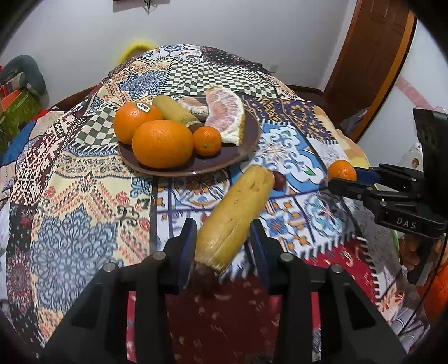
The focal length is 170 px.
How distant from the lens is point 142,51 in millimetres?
901

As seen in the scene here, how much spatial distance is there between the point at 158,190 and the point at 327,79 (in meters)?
2.38

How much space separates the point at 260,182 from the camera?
0.492ft

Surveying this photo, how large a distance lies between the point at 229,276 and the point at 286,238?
64 mm

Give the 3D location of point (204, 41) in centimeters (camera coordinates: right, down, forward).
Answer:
(-15.6, -110.8, 103.1)

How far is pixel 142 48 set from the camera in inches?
34.85

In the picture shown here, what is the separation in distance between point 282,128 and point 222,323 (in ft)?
0.87

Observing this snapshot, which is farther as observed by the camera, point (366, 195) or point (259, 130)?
point (259, 130)

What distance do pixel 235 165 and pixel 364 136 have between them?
1.32 meters

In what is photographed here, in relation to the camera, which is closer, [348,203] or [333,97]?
[348,203]

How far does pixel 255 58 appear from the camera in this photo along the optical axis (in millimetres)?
1302

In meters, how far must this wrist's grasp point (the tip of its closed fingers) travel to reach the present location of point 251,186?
0.04

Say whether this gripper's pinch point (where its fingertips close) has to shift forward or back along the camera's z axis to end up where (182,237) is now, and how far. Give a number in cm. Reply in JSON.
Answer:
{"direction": "back", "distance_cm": 3.7}

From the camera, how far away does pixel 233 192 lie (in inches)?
5.63

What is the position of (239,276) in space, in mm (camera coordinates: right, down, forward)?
(12, 77, 124)

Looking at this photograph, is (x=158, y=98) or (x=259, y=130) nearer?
(x=259, y=130)

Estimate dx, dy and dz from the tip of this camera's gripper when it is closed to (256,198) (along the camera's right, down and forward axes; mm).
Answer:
(27, -20, 10)

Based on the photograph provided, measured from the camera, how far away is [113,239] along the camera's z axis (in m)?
0.13

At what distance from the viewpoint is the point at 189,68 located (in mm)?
383

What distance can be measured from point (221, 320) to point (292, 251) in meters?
0.09

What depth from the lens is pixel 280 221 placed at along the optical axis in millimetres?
159

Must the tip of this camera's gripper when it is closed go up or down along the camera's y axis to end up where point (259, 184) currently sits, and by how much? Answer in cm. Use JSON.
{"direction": "up", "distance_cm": 3.2}

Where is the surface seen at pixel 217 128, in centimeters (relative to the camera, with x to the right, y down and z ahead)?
(-0.8, -6.4, 20.4)

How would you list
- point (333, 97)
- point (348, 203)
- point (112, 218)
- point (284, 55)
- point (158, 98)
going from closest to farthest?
point (112, 218) → point (348, 203) → point (158, 98) → point (284, 55) → point (333, 97)

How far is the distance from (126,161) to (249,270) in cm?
16.3

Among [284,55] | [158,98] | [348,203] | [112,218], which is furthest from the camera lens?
[284,55]

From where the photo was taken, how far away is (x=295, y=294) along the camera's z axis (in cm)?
5.2
